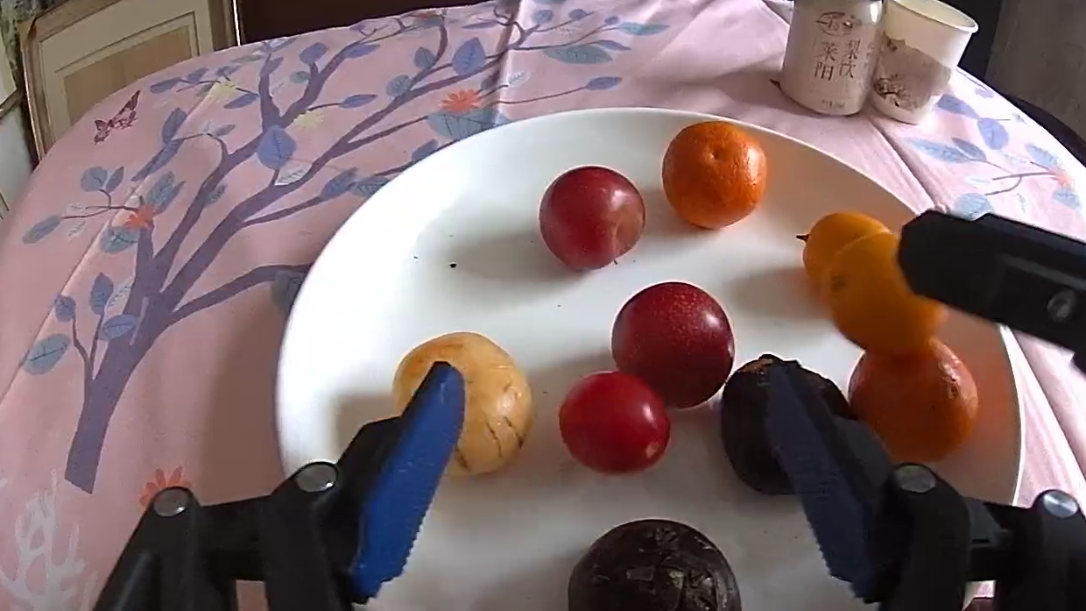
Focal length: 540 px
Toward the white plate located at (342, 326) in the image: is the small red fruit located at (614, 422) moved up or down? Up.
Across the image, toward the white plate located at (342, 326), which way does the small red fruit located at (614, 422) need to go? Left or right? Left.
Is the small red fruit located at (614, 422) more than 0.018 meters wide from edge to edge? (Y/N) Y.
